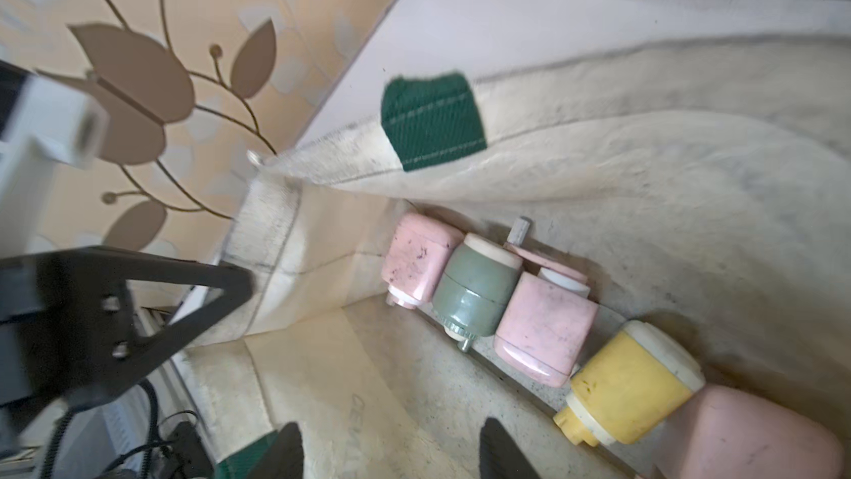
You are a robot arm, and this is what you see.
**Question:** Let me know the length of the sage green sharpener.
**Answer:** 3 inches

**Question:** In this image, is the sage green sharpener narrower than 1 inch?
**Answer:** Nope

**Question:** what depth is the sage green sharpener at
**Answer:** 10 inches

